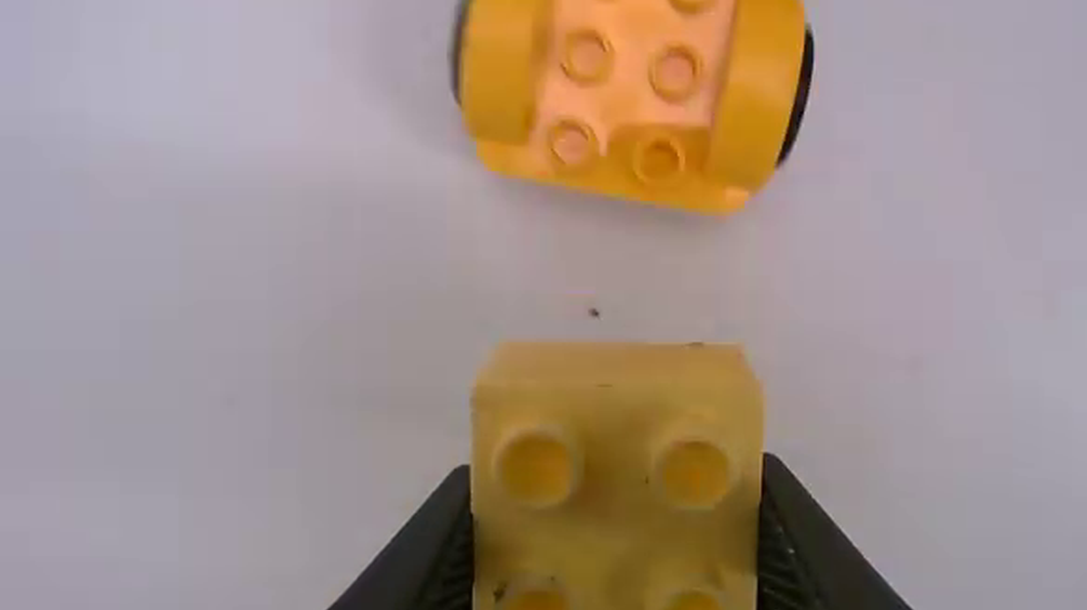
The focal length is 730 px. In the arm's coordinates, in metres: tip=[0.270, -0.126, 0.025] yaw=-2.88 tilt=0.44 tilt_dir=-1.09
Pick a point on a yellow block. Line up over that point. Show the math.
Yellow block: pixel (618, 501)
Going straight down, the gripper lands at: (615, 501)
Offset right in the picture: about 0.002 m
Offset up in the picture: about 0.006 m
Picture right, in the arm's axes = (cos(yaw), sin(yaw)) = (cos(-2.88), sin(-2.88)) = (-0.966, -0.259)
Picture up, in the arm's axes = (-sin(yaw), cos(yaw)) = (0.259, -0.966)
Move = offset right * picture right + offset up * picture up = 0.002 * (-0.966, -0.259) + 0.006 * (0.259, -0.966) = (0.000, -0.006) m
Goal = tip + move = (0.270, -0.126) + (0.000, -0.006) = (0.270, -0.132) m
Length of the move = sqrt(0.000^2 + (-0.006)^2) = 0.006 m
Already lined up (within 0.02 m)? 0.006 < 0.02, so yes
